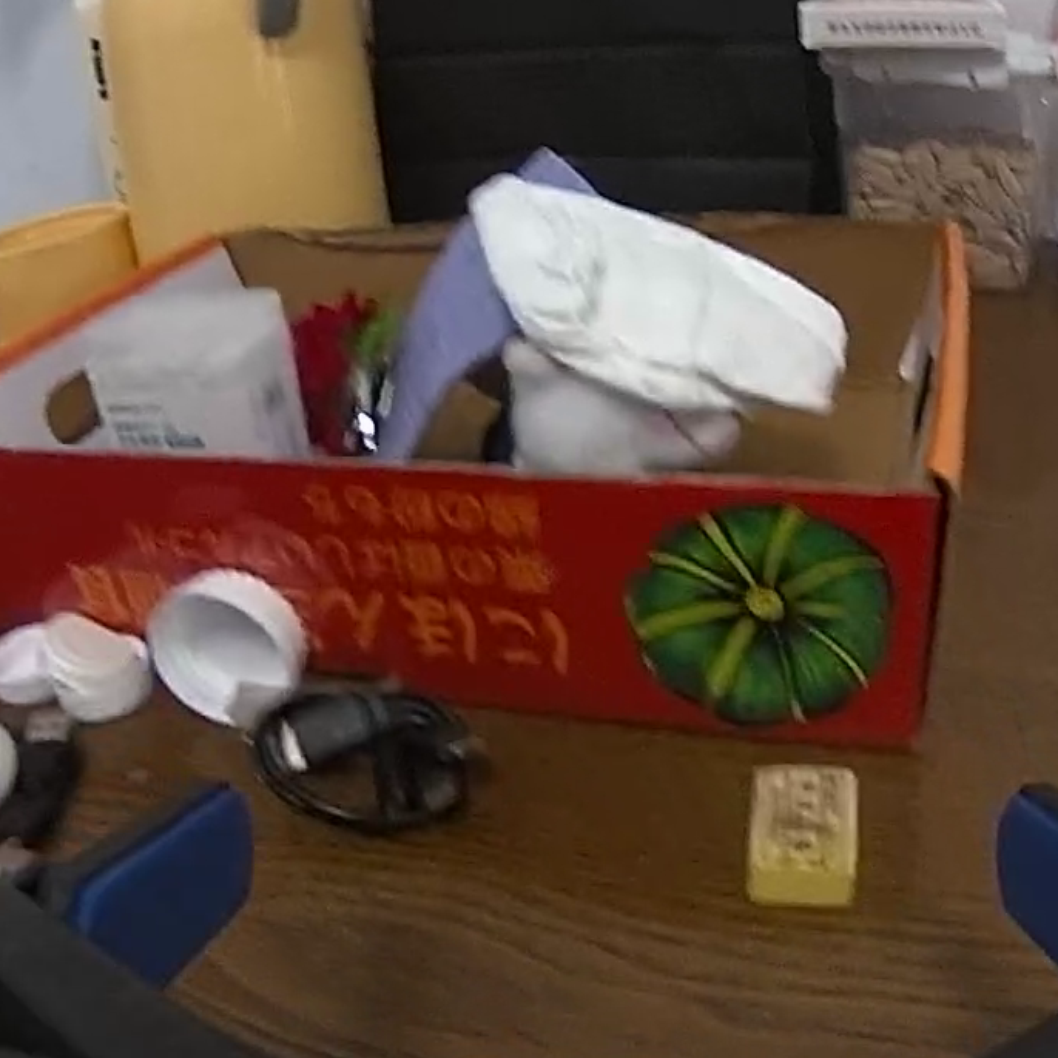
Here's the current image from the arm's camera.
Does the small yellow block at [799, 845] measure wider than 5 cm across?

no

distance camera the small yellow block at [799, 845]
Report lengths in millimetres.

225

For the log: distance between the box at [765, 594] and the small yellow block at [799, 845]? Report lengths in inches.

2.2

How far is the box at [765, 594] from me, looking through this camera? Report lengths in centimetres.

24.8

